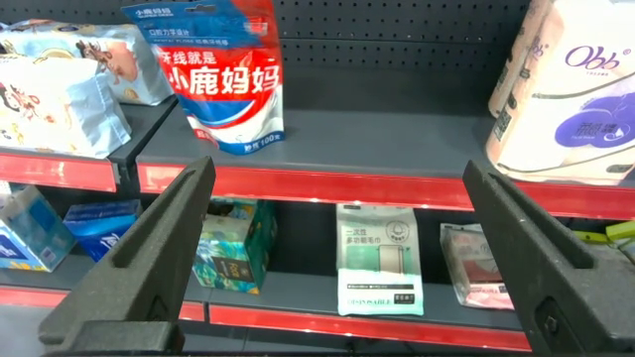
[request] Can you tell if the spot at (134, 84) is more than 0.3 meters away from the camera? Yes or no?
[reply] Yes.
